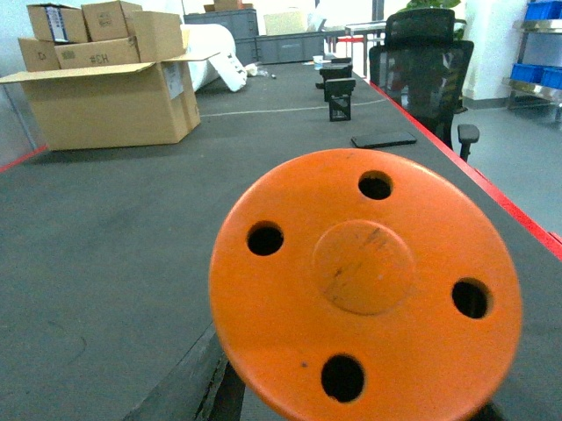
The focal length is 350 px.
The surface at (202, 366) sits 7 cm from the camera.
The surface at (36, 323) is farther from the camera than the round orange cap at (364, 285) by 41 cm.
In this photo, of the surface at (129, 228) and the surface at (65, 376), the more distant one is the surface at (129, 228).
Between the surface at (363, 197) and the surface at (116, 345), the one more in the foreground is the surface at (363, 197).
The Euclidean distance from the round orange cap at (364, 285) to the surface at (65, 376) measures 45 cm.
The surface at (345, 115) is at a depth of 122 cm.
